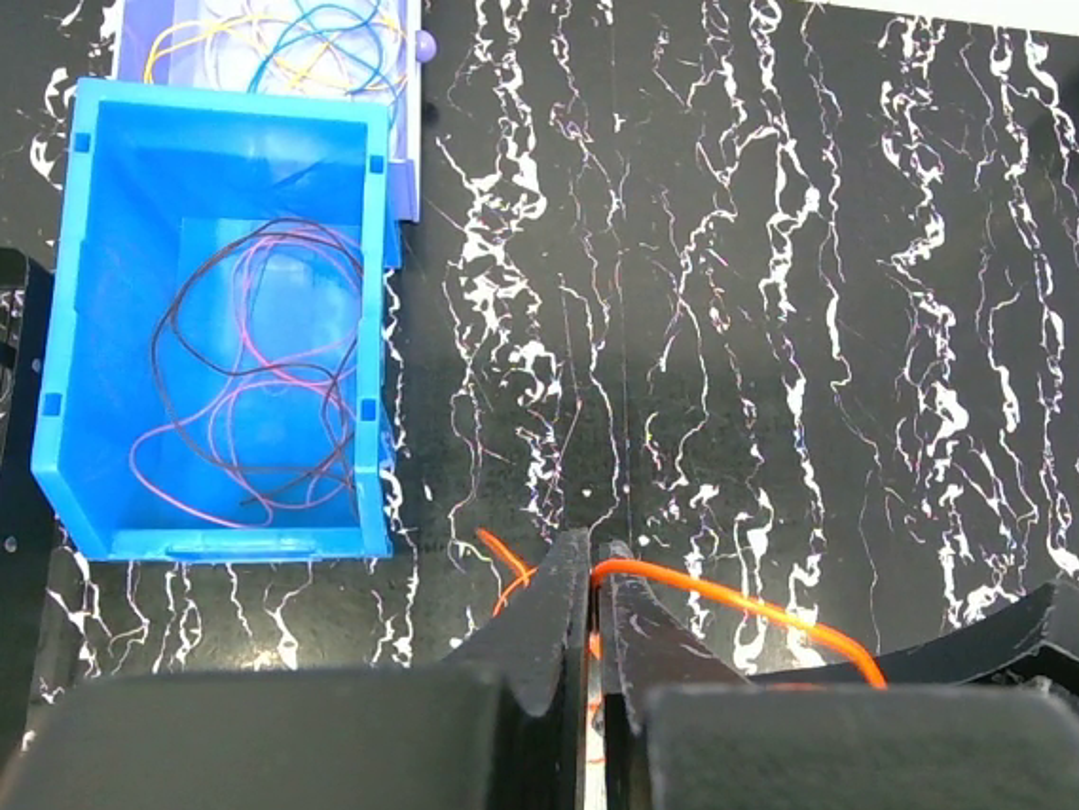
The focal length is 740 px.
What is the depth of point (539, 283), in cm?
51.4
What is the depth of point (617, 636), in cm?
9.3
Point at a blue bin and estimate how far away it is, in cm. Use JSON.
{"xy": [179, 171], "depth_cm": 42.6}
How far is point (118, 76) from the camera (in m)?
0.415
